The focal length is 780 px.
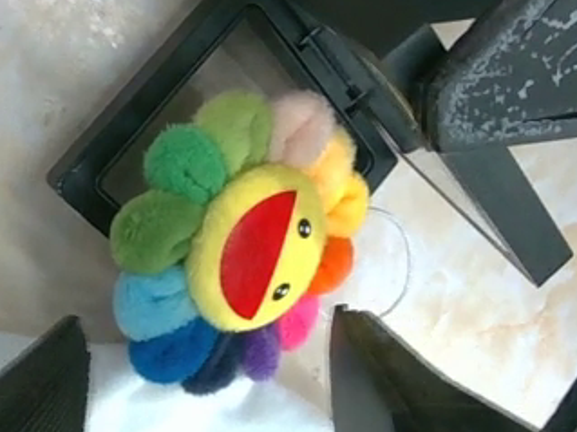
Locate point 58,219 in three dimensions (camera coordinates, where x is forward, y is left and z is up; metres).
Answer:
(0.184, 0.055, -0.001)

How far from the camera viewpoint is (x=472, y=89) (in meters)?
0.127

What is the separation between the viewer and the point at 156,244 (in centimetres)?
16.1

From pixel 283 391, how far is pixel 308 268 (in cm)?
4.0

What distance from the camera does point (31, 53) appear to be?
0.176m

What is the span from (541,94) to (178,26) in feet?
0.318

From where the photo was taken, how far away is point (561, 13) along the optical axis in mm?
125

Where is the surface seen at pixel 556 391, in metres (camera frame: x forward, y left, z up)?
(0.285, -0.094, -0.063)

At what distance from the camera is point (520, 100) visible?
130 mm

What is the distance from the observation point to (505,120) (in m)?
0.131

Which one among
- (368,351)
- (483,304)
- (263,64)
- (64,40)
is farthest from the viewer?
(483,304)

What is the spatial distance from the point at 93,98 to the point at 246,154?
43 millimetres

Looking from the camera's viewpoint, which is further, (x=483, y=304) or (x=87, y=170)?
(x=483, y=304)

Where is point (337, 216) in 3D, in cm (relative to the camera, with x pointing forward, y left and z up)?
(19.4, -1.1, 0.0)

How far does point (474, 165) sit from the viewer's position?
14.1 cm

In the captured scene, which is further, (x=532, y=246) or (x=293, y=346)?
(x=293, y=346)

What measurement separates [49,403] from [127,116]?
92mm

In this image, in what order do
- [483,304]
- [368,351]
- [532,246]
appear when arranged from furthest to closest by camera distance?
[483,304], [532,246], [368,351]

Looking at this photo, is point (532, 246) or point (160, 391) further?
point (160, 391)

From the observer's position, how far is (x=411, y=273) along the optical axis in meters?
0.243

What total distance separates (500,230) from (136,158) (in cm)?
8.7

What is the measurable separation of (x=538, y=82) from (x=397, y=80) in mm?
22

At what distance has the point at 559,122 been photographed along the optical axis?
0.133m
